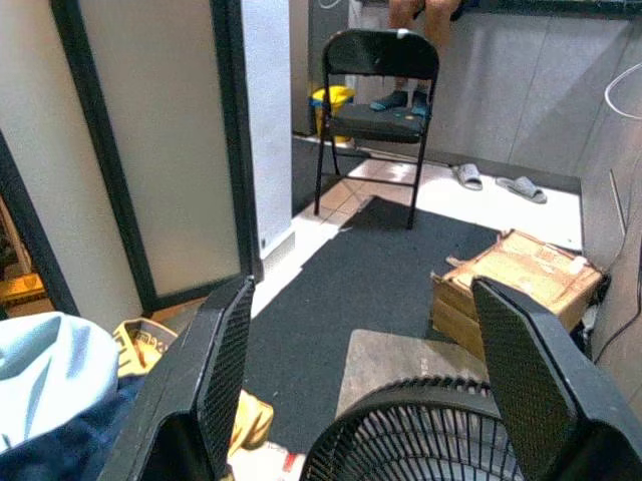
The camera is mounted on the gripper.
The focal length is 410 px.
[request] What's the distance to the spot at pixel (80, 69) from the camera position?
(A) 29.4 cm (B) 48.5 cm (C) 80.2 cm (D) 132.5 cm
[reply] (C) 80.2 cm
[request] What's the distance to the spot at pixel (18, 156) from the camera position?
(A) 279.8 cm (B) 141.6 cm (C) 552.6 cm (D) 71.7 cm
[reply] (D) 71.7 cm
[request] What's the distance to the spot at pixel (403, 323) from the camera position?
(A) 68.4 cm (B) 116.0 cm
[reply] (B) 116.0 cm
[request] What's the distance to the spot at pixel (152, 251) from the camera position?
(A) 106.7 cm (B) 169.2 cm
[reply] (A) 106.7 cm
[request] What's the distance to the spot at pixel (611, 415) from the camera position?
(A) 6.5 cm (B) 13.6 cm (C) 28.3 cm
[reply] (A) 6.5 cm
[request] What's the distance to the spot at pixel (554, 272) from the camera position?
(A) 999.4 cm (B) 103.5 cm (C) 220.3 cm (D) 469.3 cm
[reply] (B) 103.5 cm
